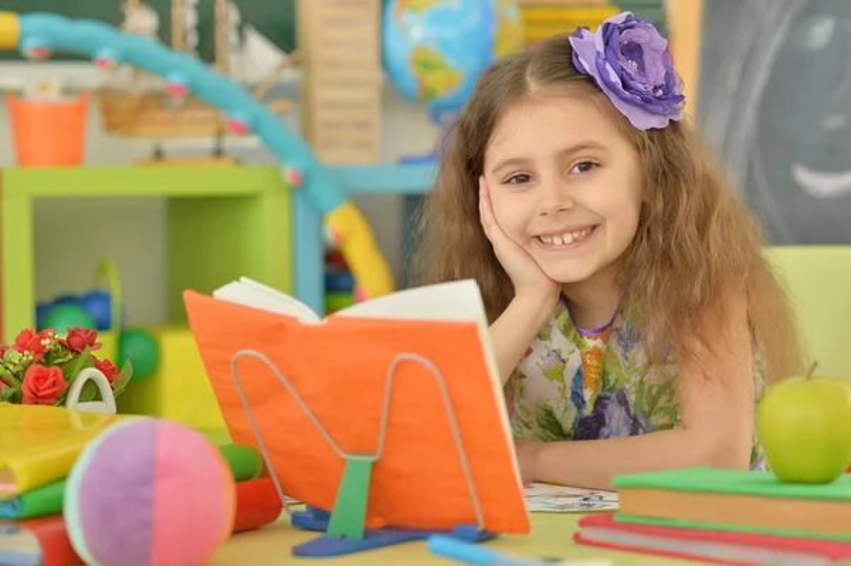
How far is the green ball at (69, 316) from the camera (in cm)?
315.6
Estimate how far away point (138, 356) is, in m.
3.229
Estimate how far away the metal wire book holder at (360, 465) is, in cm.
159.3
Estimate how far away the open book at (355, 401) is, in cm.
157.1
